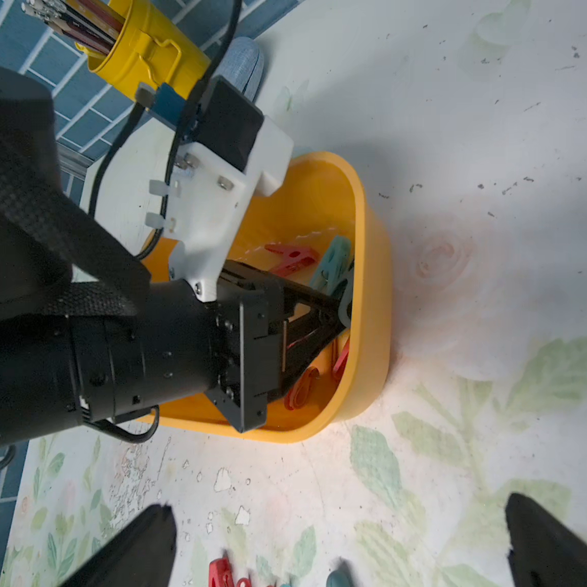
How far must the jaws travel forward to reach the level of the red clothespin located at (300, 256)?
21cm.
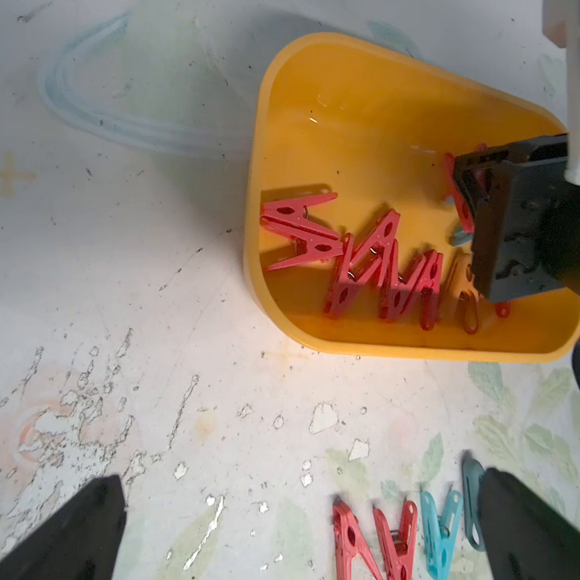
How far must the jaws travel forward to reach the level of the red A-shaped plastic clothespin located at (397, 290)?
17cm.
